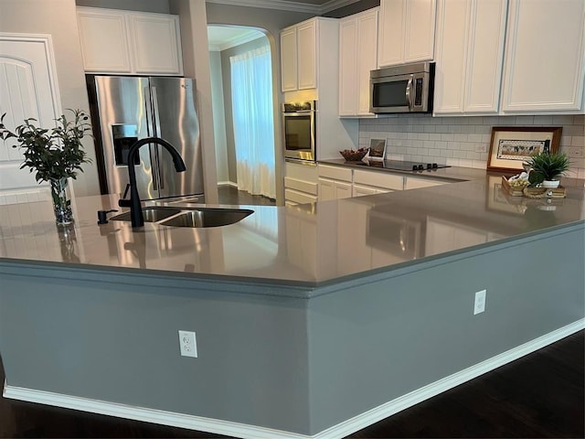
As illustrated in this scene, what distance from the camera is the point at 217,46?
8.81 meters

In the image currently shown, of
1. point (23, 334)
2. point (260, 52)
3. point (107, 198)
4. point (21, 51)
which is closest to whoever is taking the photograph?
point (23, 334)

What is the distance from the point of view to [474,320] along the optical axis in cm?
209

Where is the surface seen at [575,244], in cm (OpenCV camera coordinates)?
(158, 14, 237)

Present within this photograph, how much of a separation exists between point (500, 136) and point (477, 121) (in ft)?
0.98

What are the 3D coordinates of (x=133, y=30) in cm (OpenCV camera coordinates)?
(-162, -193, 434)

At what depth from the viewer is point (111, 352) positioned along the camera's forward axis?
6.09 ft

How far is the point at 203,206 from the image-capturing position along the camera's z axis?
2727mm

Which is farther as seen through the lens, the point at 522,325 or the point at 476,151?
the point at 476,151

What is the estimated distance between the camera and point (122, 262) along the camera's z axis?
1.62m

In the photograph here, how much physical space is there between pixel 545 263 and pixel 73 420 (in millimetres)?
2455

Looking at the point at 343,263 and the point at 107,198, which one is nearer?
the point at 343,263

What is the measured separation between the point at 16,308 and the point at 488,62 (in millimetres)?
3643

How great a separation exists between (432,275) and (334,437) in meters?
0.80

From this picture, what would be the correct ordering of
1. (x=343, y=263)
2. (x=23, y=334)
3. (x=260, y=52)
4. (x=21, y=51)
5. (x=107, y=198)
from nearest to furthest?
(x=343, y=263) < (x=23, y=334) < (x=107, y=198) < (x=21, y=51) < (x=260, y=52)

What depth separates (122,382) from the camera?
189 centimetres

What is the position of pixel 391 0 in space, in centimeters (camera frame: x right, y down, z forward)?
(100, -220, 427)

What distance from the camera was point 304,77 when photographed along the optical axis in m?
5.22

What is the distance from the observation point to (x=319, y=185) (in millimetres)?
5262

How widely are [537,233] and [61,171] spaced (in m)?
2.28

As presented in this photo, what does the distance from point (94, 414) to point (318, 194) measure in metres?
3.77

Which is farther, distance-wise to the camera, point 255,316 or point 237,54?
point 237,54

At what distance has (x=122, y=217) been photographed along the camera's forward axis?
2418 mm
